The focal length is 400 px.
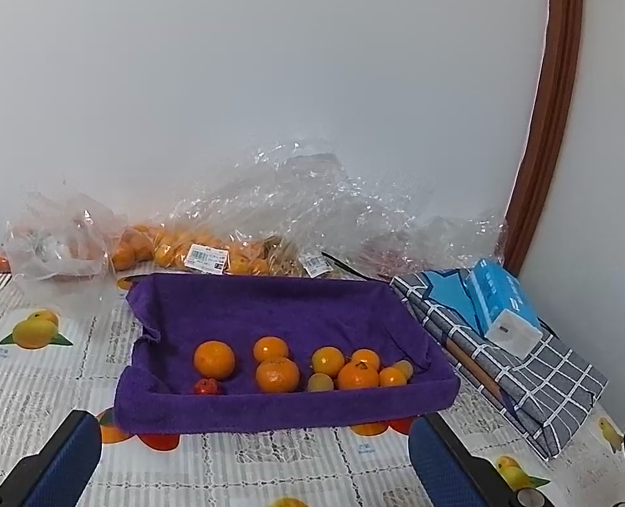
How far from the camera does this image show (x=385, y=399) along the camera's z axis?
36.7cm

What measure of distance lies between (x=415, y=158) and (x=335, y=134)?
0.162m

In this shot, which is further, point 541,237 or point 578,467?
point 541,237

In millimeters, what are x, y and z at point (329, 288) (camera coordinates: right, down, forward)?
(24, 48, 543)

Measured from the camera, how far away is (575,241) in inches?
27.00

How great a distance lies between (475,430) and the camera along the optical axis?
0.387 m

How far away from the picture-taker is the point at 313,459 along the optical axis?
0.316 metres

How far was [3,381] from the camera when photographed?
0.288 meters

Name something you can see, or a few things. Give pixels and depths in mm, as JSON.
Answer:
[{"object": "small red fruit", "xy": [208, 386], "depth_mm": 335}, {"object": "purple towel", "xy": [287, 308], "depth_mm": 516}]

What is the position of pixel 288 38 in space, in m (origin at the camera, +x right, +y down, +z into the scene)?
(-0.026, -0.337, 0.554)

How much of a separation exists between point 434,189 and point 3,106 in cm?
77.0

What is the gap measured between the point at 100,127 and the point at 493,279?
0.638 metres

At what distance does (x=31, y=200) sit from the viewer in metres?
0.355

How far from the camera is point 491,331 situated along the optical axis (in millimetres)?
509

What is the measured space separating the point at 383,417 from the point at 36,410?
1.112 feet

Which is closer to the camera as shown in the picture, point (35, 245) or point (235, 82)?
point (35, 245)

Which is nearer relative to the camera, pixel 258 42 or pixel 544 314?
pixel 258 42

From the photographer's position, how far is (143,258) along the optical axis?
21.57 inches
